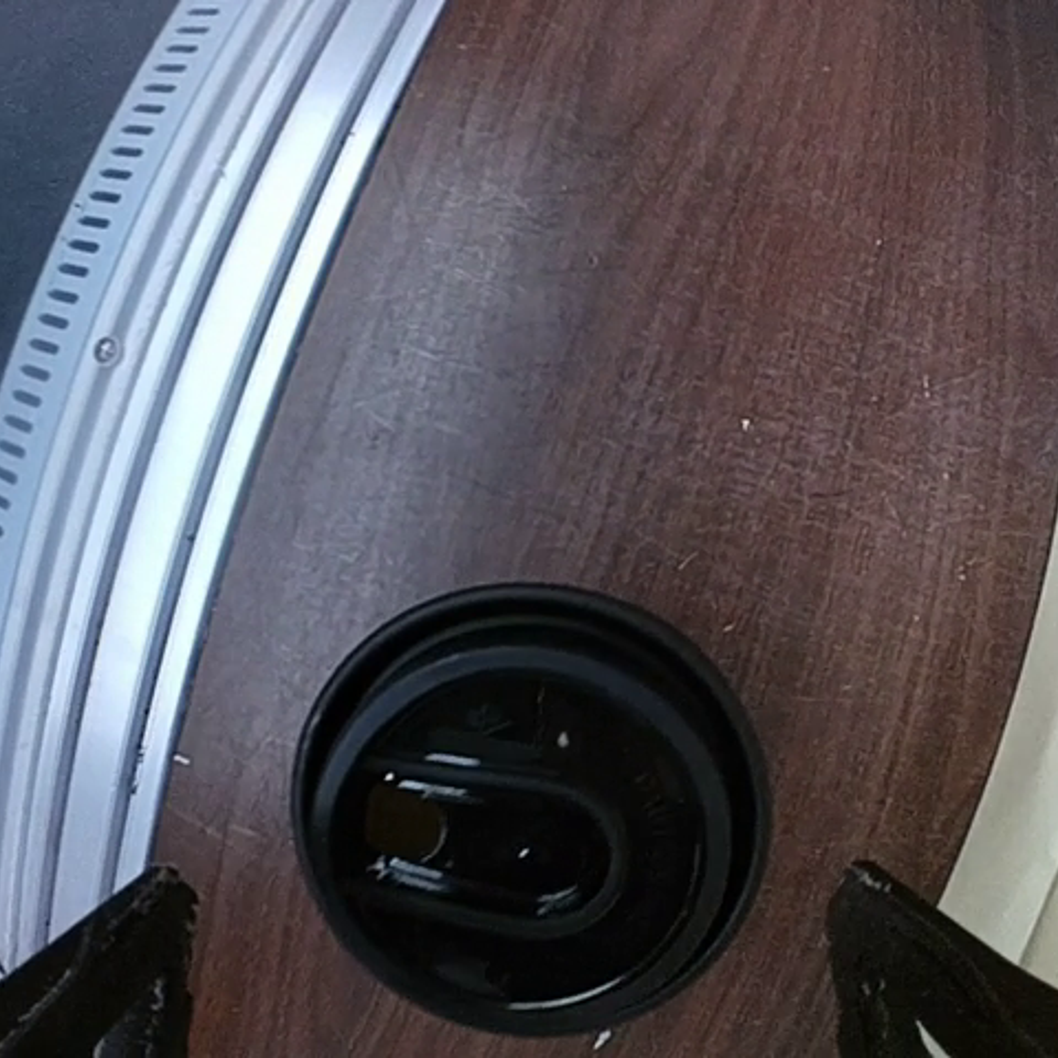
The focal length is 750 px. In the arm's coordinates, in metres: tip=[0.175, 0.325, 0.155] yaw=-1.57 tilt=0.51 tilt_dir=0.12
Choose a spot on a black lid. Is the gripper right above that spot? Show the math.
Black lid: pixel (530, 792)
Where the gripper would land: (521, 869)
Gap right in the image ≈ 0.002 m
Gap up in the image ≈ 0.014 m
Image right, in the arm's axes = (cos(yaw), sin(yaw)) = (cos(-1.57), sin(-1.57)) = (0.001, -1.000)
Image up, in the arm's axes = (-sin(yaw), cos(yaw)) = (1.000, 0.001)
Move = gap right × image right + gap up × image up = 0.002 × (0.001, -1.000) + 0.014 × (1.000, 0.001) = (0.014, -0.002) m
Target = tip + move = (0.175, 0.325) + (0.014, -0.002) = (0.189, 0.323) m
Length of the move = √(0.014² + (-0.002)²) = 0.014 m
Lined up (within 0.02 m)? 0.014 < 0.02, so yes
